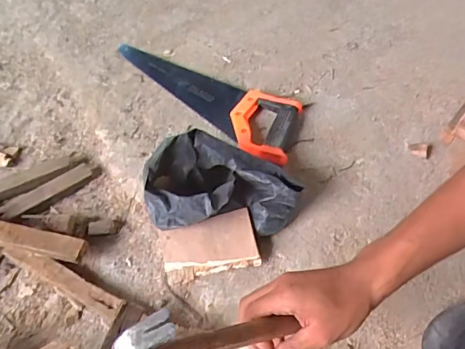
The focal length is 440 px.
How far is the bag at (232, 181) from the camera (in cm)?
60.8
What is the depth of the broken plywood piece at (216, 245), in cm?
60.9
